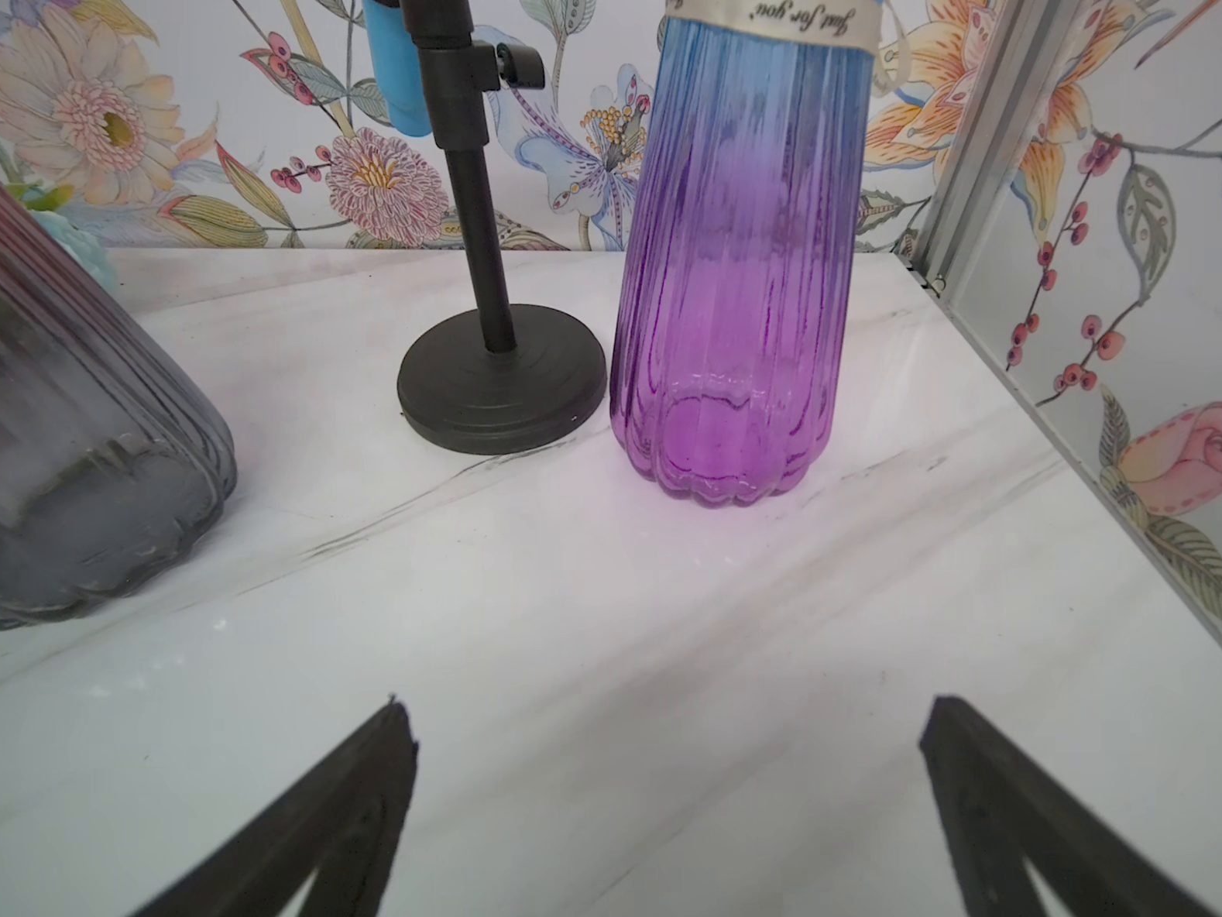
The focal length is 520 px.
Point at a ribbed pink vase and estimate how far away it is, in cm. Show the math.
Pixel: (727, 346)
Opposite edges: (627, 252), (849, 283)
Size in pixels = √((849 − 627)² + (283 − 252)²) = 224 px
Actual size ≈ 8.0 cm
Distance from the camera = focal length × actual size ÷ size in pixels = 520 × 8.0 ÷ 224 = 18.6 cm
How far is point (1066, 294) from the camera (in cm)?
35.3
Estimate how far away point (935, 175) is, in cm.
44.2
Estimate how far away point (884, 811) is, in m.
0.159
